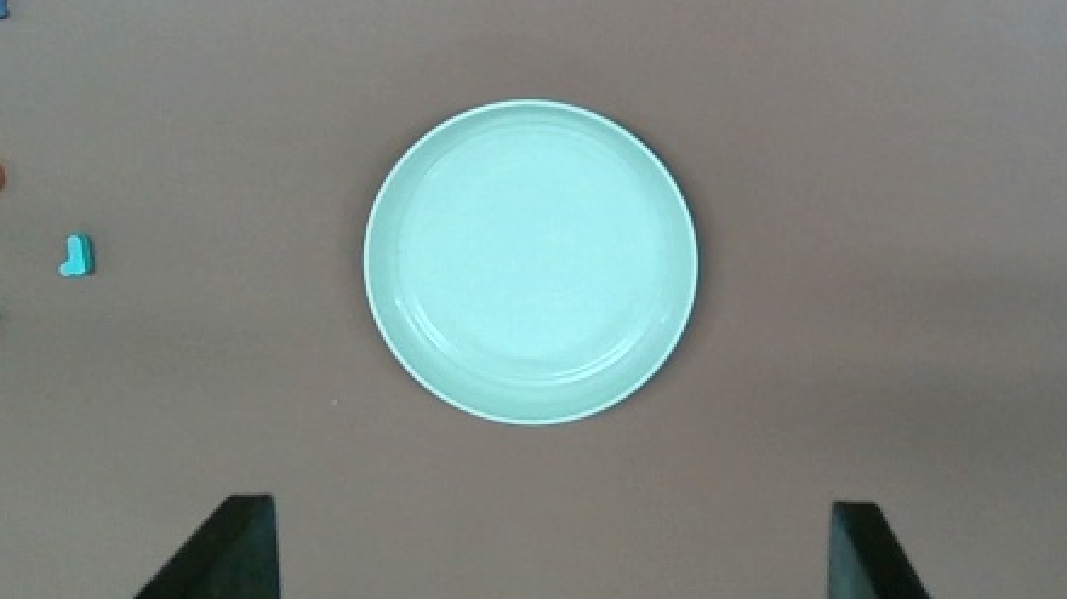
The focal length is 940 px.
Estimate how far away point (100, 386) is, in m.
0.600
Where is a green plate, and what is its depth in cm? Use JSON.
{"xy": [529, 236], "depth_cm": 57.7}
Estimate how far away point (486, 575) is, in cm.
61.7
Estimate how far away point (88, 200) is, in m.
0.581
